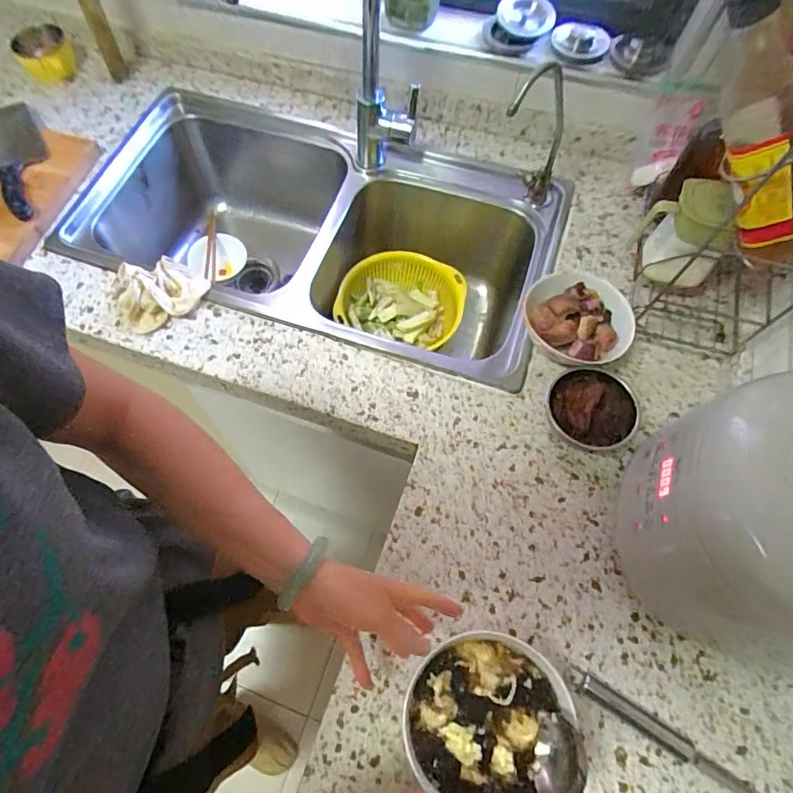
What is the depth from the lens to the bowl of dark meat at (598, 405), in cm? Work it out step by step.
Edge pixels: (547, 409), (638, 409)
Real size parallel to the image plane ≈ 11.3 cm
Size in pixels = 638 - 547 = 91 px
Focal length ≈ 480 px
Depth = focal length × real size / size in pixels = 480 × 11.3 / 91 = 59.6 cm
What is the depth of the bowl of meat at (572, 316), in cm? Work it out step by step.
Edge pixels: (524, 318), (635, 318)
Real size parallel to the image plane ≈ 14.5 cm
Size in pixels = 635 - 524 = 111 px
Depth = focal length × real size / size in pixels = 480 × 14.5 / 111 = 62.7 cm
